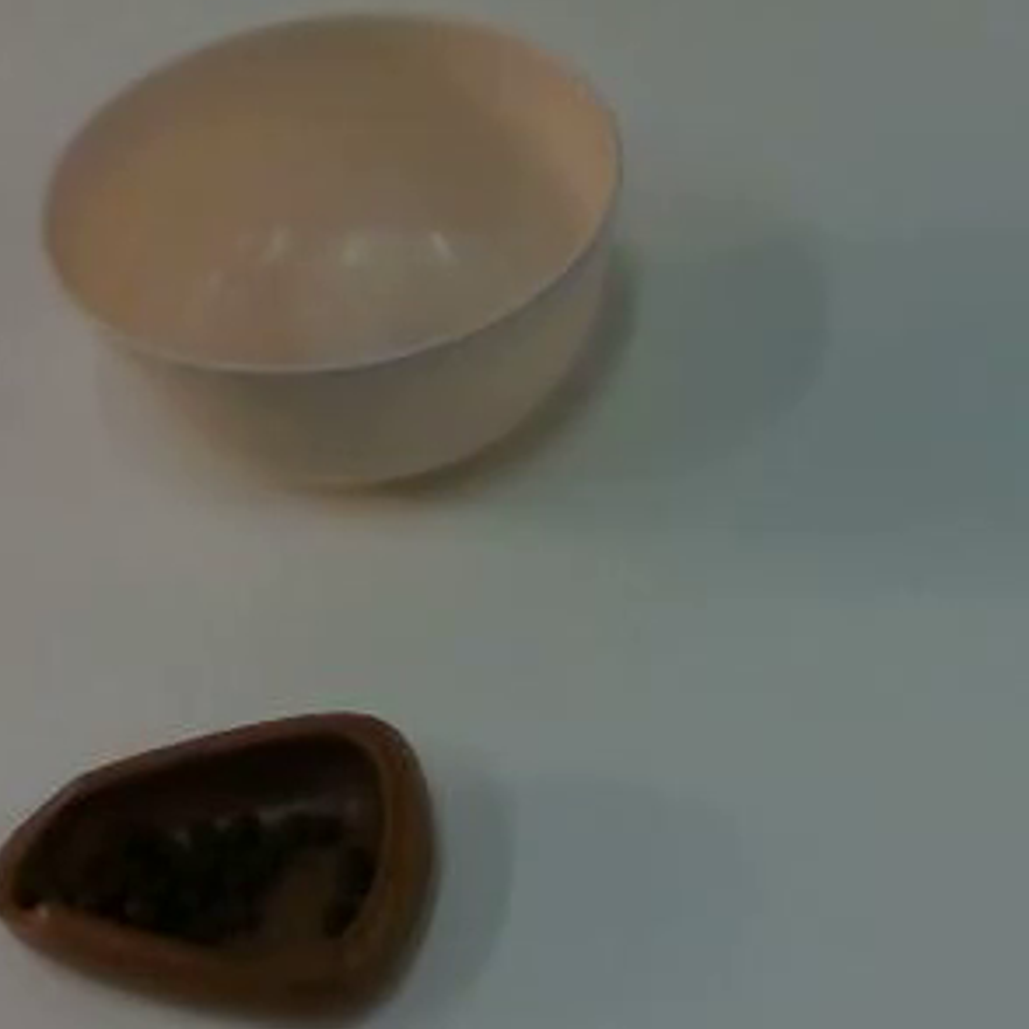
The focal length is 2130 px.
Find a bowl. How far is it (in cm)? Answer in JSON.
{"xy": [330, 225], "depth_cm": 60.6}
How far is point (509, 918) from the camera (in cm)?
47.3
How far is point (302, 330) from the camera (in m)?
0.602
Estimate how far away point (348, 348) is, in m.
0.599
